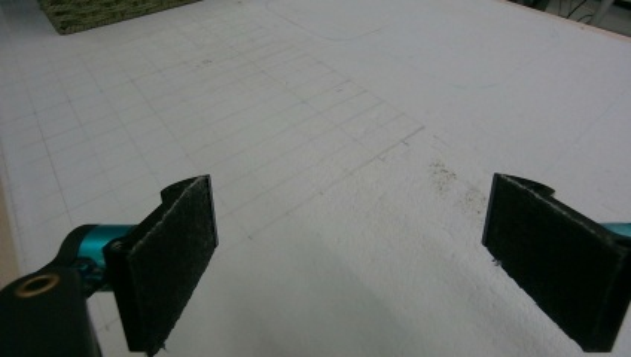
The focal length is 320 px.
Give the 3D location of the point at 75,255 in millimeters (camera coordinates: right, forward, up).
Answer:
(-52, 70, -17)

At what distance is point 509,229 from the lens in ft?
0.28

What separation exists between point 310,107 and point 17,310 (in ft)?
0.70

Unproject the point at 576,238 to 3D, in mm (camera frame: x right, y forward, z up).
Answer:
(55, 67, -12)

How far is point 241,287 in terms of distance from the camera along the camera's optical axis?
15.3 centimetres

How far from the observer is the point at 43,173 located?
0.668 feet

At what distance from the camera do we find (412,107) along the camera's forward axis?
0.807 feet

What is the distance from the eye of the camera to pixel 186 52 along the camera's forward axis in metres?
0.31

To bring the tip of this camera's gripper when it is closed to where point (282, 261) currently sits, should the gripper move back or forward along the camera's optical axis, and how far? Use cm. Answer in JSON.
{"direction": "forward", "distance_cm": 4.9}

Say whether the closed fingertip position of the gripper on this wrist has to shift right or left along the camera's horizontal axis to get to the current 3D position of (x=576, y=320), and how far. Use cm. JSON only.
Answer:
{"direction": "right", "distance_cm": 4.7}

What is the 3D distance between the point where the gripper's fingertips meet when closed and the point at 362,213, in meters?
0.07

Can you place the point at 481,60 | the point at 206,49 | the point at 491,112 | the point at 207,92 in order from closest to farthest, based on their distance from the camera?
the point at 491,112
the point at 207,92
the point at 481,60
the point at 206,49

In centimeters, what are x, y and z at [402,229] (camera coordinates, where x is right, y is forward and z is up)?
(4.7, 17.3, -2.7)

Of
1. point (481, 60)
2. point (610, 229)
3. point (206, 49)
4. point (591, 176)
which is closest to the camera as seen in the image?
point (610, 229)

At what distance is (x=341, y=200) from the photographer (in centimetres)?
18.7

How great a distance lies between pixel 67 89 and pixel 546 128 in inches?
14.76

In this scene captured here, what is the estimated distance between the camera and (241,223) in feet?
0.58

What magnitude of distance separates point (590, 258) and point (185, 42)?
0.35 metres

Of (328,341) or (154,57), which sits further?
(154,57)

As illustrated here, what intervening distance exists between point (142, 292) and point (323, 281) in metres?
0.10

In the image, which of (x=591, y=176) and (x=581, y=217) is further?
(x=591, y=176)

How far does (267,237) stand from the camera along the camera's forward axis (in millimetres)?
171

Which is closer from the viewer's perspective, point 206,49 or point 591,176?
point 591,176

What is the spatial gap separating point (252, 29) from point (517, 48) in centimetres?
26.5

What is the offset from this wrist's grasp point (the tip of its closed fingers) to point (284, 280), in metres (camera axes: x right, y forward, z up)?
(-0.023, 0.043, -0.040)

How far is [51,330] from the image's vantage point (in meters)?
0.05

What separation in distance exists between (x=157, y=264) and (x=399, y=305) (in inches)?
4.45
